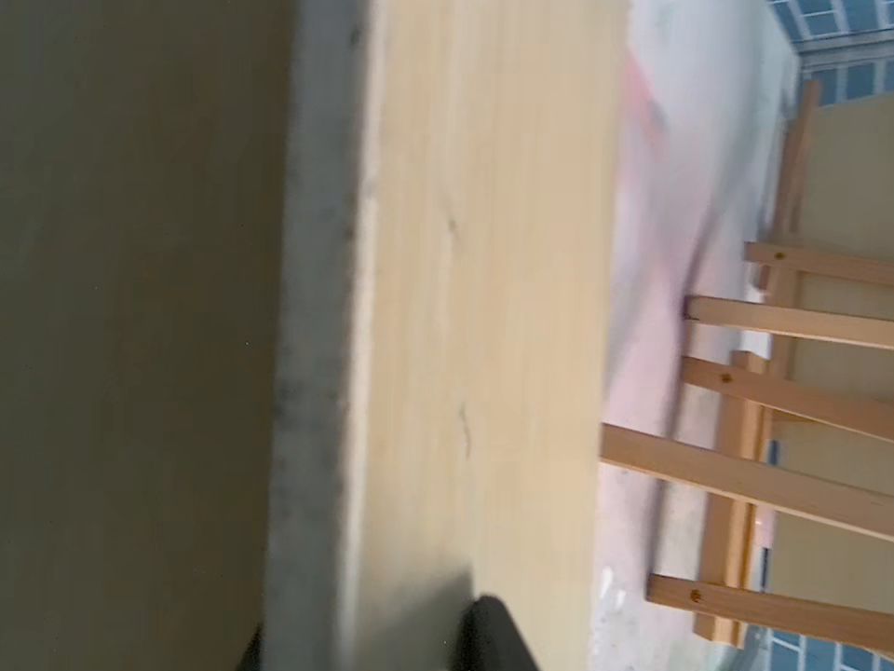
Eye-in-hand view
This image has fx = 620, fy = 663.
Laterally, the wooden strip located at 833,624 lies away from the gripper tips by 27 centimeters to the right.
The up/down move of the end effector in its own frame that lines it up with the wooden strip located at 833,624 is 26 centimeters down.
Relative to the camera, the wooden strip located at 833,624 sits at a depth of 37 centimeters.
